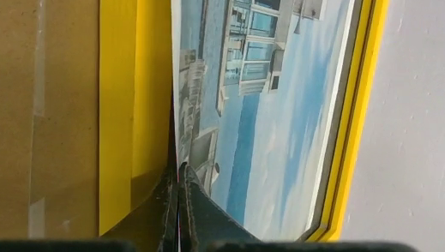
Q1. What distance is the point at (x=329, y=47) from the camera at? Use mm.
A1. 325 mm

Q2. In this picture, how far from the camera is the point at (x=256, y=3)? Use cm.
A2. 20 cm

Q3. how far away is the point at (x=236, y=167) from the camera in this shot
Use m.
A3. 0.22 m

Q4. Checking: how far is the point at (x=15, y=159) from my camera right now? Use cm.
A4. 12 cm

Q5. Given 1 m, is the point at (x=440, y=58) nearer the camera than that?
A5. yes

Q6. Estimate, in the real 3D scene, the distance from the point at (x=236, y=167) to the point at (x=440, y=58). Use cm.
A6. 34 cm

